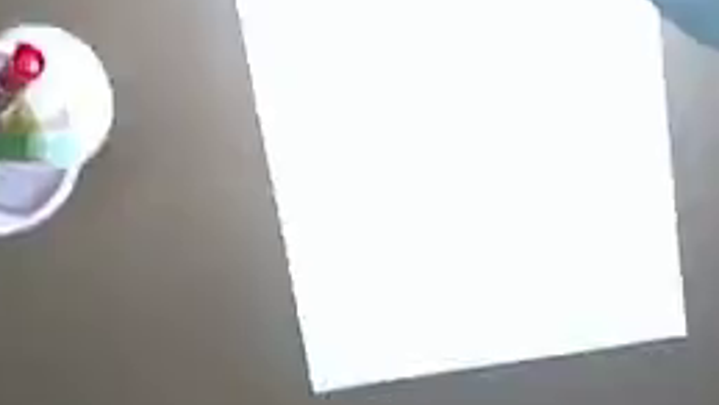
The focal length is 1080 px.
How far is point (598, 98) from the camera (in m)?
0.563
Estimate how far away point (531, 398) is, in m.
0.609
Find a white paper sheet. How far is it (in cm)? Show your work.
Pixel: (453, 54)
Edge pixels: (261, 129), (659, 52)
Size in pixels = √((659 - 261)² + (129 - 52)²) = 405 px
Real size ≈ 21.1 cm
Depth = focal length × real size / size in pixels = 1080 × 21.1 / 405 = 56.3 cm
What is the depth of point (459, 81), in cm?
56.2
